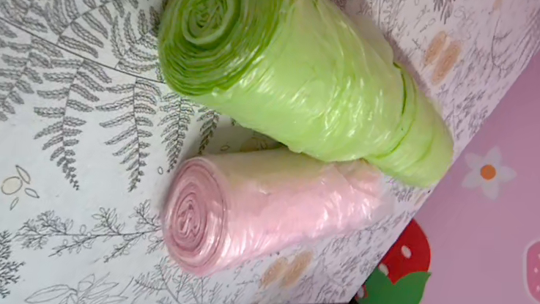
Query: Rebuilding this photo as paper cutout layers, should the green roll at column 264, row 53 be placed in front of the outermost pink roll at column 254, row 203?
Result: Yes.
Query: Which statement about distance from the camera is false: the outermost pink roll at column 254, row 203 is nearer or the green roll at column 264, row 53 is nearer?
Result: The outermost pink roll is nearer.
